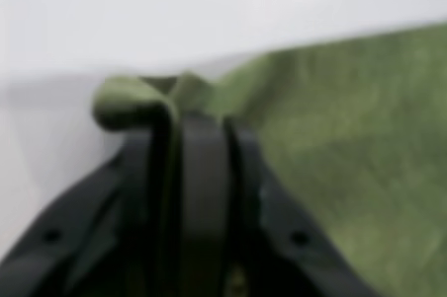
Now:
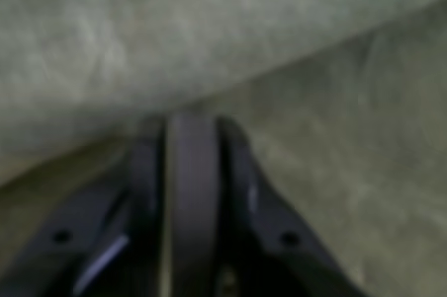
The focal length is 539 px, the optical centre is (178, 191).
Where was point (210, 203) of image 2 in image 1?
moved
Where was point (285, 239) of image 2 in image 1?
on the gripper
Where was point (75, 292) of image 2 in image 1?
on the gripper
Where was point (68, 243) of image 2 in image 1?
on the gripper
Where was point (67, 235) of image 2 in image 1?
on the gripper
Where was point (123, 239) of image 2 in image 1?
on the gripper
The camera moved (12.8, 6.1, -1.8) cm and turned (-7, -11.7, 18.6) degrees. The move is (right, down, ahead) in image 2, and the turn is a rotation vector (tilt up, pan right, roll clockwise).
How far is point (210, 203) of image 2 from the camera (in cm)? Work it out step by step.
In image 1: it moved, so can't triangulate
Estimated depth ≈ 9.3 cm
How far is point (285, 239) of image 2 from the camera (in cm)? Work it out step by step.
In image 1: it moves with the camera, so can't triangulate
Estimated depth ≈ 8.5 cm
